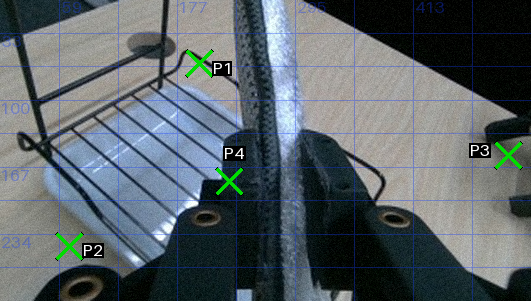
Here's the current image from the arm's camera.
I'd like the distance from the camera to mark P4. Around 8.2 centimeters
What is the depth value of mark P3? Around 41.2 centimeters
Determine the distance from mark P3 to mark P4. Around 42.8 centimeters
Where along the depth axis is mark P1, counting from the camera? Around 37.0 centimeters
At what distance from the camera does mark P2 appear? Around 22.0 centimeters
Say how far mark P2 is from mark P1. Around 21.9 centimeters
